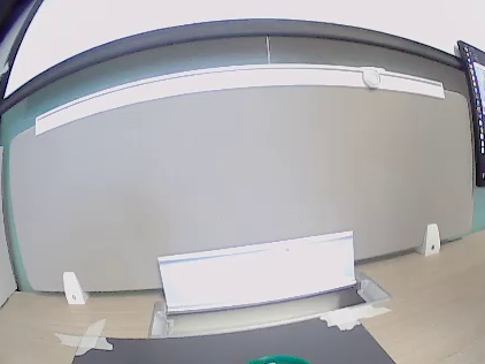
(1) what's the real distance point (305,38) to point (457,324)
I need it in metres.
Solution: Around 0.519 m.
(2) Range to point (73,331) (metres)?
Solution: Around 0.368 m.
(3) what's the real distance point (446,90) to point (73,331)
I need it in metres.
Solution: Around 0.865 m.
